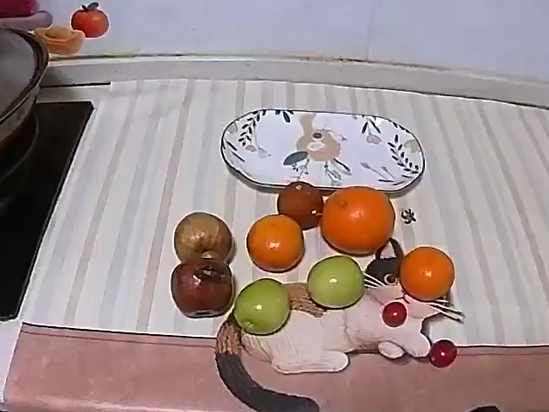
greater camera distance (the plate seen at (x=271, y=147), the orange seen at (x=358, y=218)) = The plate.
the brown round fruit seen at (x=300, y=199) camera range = 61.5 centimetres.
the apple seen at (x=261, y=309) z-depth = 53.5 centimetres.
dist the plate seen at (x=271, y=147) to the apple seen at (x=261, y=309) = 28.4 centimetres.
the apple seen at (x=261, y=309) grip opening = 5.6 centimetres.
